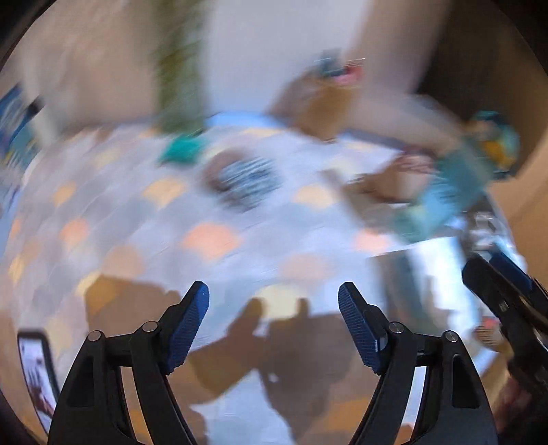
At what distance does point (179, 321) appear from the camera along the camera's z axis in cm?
7.6

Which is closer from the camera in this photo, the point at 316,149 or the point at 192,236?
the point at 192,236

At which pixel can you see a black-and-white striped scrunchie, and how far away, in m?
[247, 178], 0.228 m

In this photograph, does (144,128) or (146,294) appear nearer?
(146,294)

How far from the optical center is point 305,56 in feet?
0.887

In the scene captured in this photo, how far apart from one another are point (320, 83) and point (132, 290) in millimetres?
363

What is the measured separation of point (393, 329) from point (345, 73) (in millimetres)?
356

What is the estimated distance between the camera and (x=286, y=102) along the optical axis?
0.357m

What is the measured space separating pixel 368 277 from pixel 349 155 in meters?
0.217

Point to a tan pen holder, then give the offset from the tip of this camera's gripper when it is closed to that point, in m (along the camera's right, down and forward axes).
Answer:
(319, 106), offset (0.075, -0.228, 0.158)

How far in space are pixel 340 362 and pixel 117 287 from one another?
23.7 centimetres

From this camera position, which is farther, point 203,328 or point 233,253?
point 233,253

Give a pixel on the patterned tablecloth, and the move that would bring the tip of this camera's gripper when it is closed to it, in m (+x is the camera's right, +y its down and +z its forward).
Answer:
(113, 219), offset (-0.189, -0.046, 0.070)

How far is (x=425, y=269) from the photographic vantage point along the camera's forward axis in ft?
0.573

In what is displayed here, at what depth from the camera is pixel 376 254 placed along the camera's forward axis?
24.3 cm

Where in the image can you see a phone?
[34, 363]

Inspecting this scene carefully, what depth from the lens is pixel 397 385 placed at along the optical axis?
4.1cm

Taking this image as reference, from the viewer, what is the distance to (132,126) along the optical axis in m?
0.296

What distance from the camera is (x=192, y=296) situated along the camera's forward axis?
0.093 meters

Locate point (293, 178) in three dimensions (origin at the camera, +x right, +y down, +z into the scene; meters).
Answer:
(0.030, -0.068, 0.279)

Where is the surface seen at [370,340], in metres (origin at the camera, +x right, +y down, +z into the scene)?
(0.039, 0.045, 0.069)
